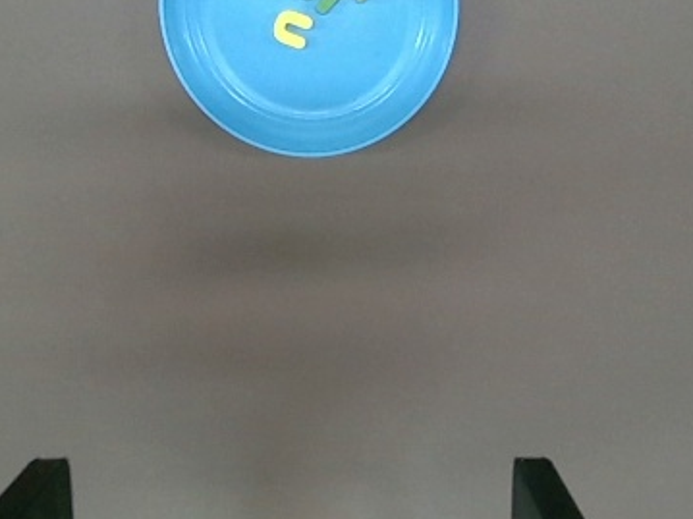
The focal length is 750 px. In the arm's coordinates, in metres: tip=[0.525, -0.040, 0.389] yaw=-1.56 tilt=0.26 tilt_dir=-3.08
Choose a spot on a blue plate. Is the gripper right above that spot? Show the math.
Blue plate: at (321, 76)
Spot straight below the gripper: (318, 92)
Gap right in the image: about 0.003 m
Gap up in the image: about 0.012 m
Image right, in the arm's axes = (cos(yaw), sin(yaw)) = (cos(-1.56), sin(-1.56)) = (0.011, -1.000)
Image up, in the arm's axes = (-sin(yaw), cos(yaw)) = (1.000, 0.011)
Move = gap right * image right + gap up * image up = 0.003 * (0.011, -1.000) + 0.012 * (1.000, 0.011) = (0.012, -0.003) m
Goal = tip + move = (0.525, -0.040) + (0.012, -0.003) = (0.537, -0.043) m
Length of the move = sqrt(0.012^2 + (-0.003)^2) = 0.012 m
Lined up (within 0.02 m)? 0.012 < 0.02, so yes
